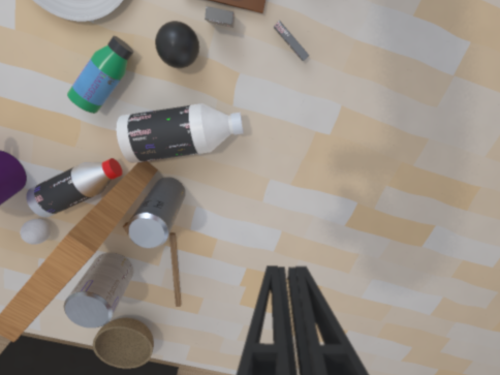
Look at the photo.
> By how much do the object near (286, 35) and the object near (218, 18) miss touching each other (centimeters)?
5.3
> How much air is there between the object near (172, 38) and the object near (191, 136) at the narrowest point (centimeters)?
4.8
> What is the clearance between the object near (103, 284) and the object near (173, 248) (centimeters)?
7.2
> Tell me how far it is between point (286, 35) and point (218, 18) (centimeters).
9.5
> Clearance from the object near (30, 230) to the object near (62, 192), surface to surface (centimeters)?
3.1
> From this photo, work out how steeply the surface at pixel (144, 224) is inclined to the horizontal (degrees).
0
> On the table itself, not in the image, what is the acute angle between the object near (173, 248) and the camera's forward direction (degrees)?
3
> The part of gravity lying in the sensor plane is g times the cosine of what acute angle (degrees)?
67
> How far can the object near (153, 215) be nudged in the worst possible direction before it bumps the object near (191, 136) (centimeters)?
4.1
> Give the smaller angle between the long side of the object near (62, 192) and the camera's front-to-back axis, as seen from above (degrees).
67
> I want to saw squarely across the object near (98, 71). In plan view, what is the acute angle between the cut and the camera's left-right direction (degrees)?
44
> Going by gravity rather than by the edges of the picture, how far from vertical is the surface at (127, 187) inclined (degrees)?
0
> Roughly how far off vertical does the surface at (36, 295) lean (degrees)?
90
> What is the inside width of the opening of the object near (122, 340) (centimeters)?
10.6
